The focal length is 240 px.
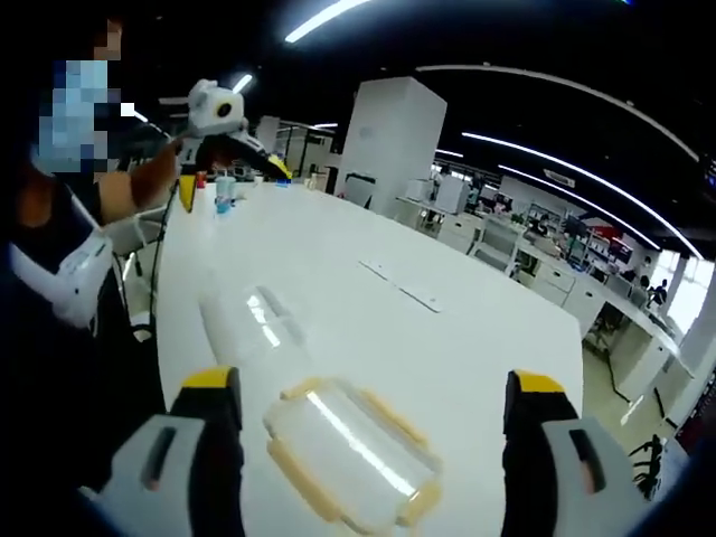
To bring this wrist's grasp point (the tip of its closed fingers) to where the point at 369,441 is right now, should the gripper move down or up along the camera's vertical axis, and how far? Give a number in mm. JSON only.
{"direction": "down", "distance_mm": 154}

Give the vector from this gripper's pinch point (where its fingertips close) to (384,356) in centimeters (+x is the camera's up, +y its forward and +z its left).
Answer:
(-8.9, 26.1, -1.2)

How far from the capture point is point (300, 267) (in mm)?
608

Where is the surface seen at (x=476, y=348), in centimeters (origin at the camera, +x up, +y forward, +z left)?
(-16.4, 45.4, -22.7)

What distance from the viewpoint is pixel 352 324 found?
448 millimetres

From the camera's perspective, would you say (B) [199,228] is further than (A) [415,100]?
No

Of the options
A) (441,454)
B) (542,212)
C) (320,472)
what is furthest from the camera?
(542,212)

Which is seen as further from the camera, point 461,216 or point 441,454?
point 461,216

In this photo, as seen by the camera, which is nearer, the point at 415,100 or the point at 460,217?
the point at 460,217

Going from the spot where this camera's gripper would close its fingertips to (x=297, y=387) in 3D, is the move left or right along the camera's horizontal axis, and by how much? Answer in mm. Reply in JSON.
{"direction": "left", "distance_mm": 113}

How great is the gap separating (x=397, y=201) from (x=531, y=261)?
204.9 cm

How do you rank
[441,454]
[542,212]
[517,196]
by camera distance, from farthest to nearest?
[517,196] → [542,212] → [441,454]

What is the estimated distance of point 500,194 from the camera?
17.155 feet

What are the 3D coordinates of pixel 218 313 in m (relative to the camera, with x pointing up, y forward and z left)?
(-0.077, 0.370, 0.283)

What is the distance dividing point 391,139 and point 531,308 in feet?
9.688

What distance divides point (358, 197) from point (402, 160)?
1558 millimetres

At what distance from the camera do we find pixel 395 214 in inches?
130.54

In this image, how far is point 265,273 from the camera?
53.9 centimetres

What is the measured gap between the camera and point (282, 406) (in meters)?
0.254

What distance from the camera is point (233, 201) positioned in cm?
108.1

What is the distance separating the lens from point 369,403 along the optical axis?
11.50 inches

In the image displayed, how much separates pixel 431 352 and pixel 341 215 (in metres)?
0.985

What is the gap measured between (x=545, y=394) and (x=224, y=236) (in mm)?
844

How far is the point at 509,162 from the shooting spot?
16.036ft

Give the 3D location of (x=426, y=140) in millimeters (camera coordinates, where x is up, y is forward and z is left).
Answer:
(2090, 3250, -889)

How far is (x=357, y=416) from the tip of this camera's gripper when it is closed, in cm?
19.7

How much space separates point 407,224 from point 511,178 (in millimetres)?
4034
